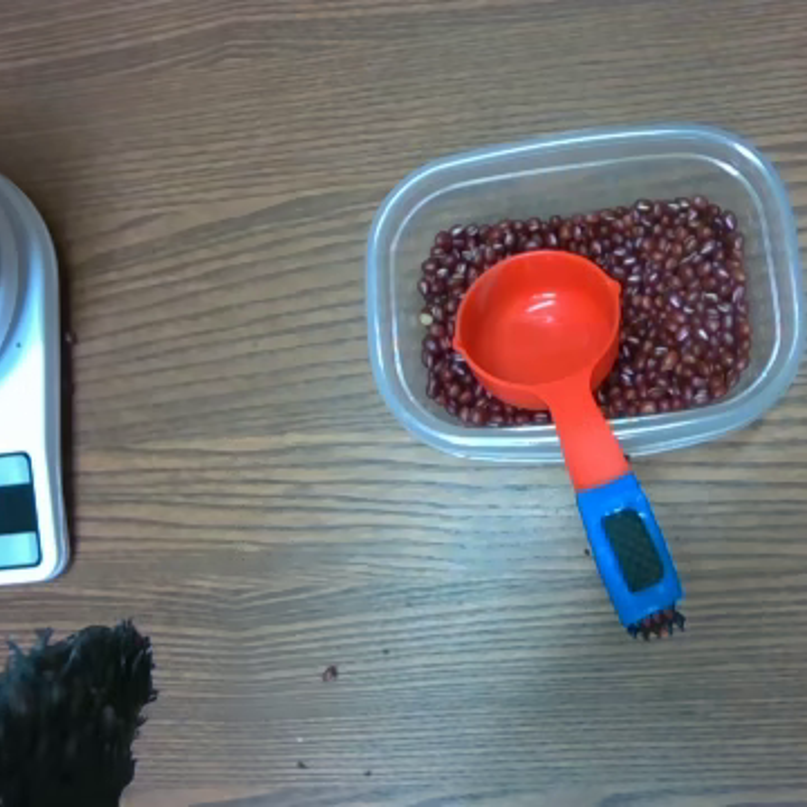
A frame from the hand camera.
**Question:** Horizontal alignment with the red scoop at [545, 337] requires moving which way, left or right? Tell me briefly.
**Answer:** Right, that's it.

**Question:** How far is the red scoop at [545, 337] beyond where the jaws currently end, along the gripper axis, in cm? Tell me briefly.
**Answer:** Around 21 cm forward.

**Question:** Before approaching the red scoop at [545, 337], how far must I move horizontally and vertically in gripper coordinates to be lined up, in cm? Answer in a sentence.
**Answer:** The gripper should go 2 cm right and 3 cm down.

